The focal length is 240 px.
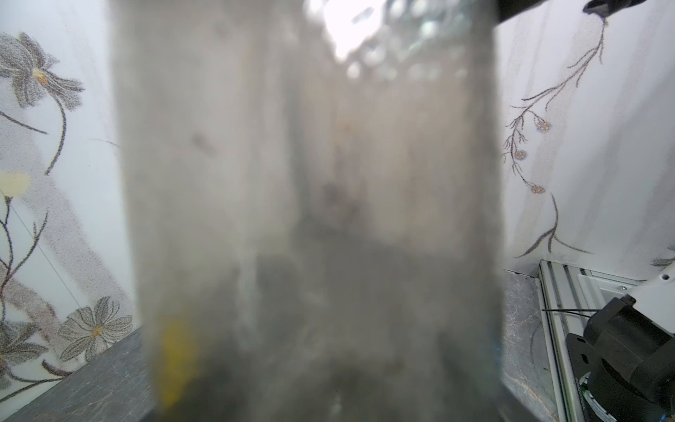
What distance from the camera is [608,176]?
48.8 centimetres

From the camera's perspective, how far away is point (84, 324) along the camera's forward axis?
441 mm

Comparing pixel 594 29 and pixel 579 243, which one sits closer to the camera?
pixel 594 29

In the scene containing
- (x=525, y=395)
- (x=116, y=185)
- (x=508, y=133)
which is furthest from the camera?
(x=508, y=133)

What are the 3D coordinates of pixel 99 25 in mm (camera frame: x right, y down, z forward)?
(-425, -297, 409)

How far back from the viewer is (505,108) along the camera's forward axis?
52.3 cm

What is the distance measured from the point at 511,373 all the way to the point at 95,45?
2.833 feet

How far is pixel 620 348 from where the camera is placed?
263 millimetres

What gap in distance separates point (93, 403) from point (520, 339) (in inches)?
27.51

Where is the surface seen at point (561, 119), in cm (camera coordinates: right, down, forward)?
(45.4, -17.4, 49.0)

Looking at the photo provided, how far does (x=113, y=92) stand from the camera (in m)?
0.437

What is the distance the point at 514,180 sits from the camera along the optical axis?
1.837ft

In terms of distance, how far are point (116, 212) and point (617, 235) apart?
105.1 cm

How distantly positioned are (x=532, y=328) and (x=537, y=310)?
5.4 centimetres

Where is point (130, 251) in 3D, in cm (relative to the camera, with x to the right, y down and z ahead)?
(-44.4, 8.3, 49.0)

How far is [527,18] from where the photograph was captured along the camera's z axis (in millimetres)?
462

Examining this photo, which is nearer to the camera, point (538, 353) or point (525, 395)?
point (525, 395)

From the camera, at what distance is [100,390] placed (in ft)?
1.211

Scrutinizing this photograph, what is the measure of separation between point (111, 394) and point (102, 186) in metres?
0.330

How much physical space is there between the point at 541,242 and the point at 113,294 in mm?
960

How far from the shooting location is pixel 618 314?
280mm

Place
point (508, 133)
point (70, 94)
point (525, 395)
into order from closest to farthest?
point (525, 395) < point (70, 94) < point (508, 133)
